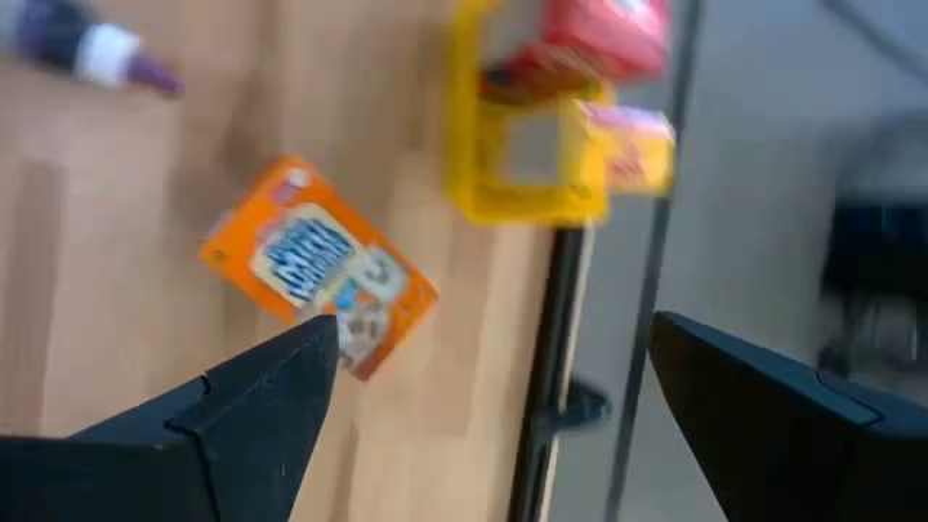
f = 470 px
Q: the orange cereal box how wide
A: 7 centimetres
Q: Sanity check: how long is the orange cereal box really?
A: 12 centimetres
